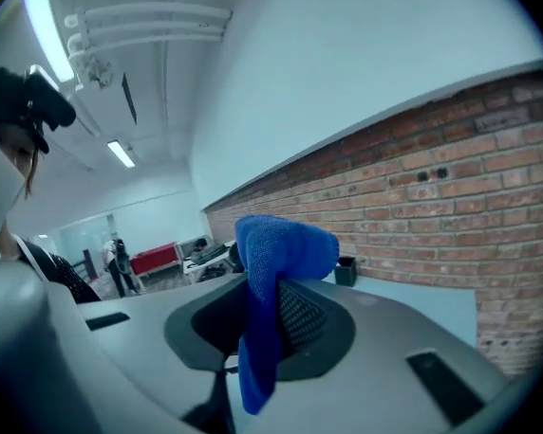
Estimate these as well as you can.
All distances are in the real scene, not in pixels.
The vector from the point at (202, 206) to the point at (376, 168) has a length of 3.47 meters.
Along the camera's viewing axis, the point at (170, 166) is 3.51 meters out.
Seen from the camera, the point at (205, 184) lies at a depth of 2.31 meters.
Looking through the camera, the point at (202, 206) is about 3.25 meters away.
